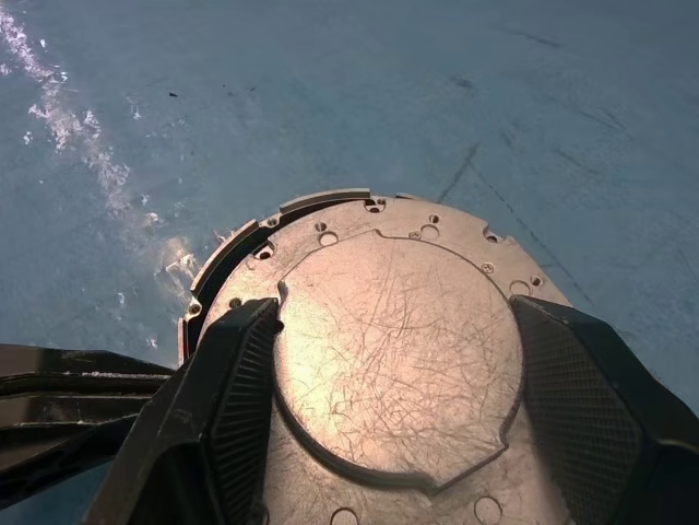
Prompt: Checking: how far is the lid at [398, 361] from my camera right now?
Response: 9 cm

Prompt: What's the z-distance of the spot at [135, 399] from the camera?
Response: 10 cm

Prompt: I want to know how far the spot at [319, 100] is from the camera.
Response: 22 cm

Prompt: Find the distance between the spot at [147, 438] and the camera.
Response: 6 cm

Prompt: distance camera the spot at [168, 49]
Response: 24 cm

